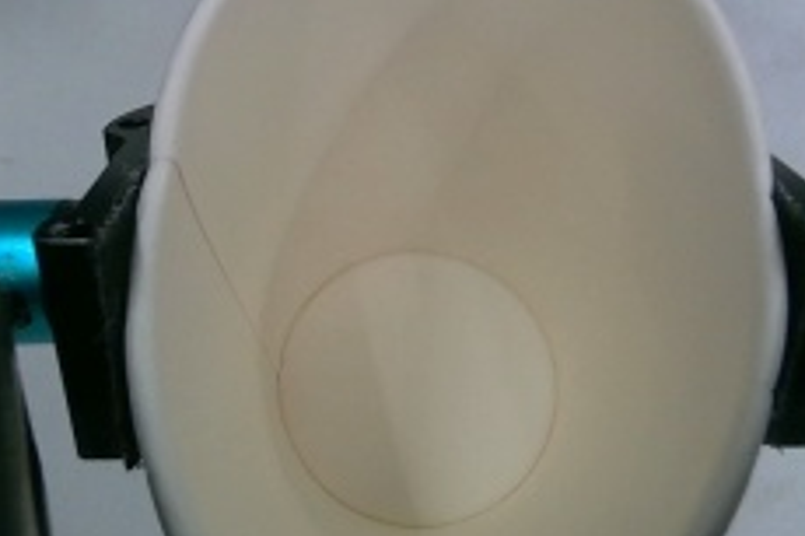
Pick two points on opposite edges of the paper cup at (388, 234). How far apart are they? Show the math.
True span ≈ 6.6 cm
Opposite edges: (141, 234), (775, 234)
Span in the image = 775 - 141 = 634 px
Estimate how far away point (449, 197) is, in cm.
12.6
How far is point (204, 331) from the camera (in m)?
0.090
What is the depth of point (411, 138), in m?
0.117
